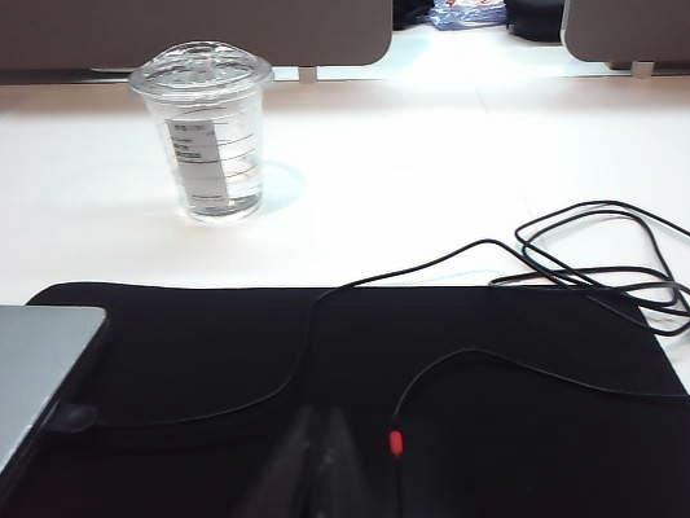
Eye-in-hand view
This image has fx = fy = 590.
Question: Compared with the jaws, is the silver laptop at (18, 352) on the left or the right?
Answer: left

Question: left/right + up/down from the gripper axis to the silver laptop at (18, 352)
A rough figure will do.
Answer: left: 17 centimeters, down: 13 centimeters

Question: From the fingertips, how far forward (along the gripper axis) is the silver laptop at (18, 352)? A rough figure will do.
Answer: about 14 centimeters

